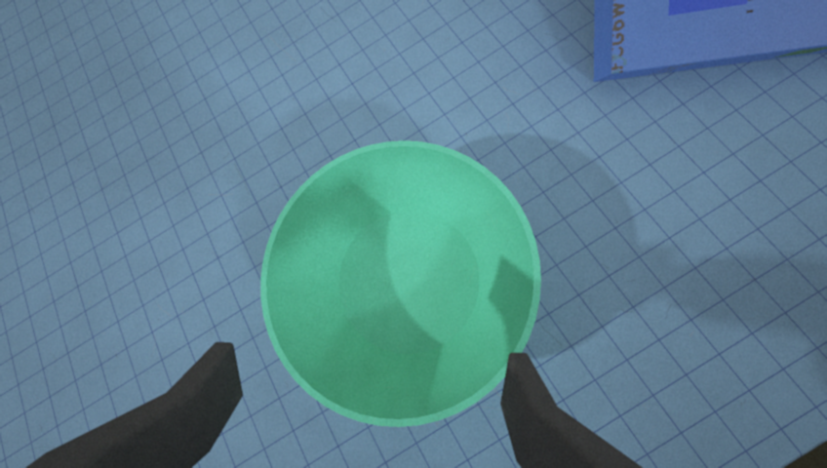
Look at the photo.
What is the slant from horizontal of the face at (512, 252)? 64°
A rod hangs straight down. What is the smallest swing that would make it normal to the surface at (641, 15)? 27°
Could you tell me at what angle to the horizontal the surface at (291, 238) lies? 69°
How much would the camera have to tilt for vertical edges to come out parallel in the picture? 75°
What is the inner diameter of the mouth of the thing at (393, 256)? 11 cm
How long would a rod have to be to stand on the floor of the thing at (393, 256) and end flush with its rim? 4 cm
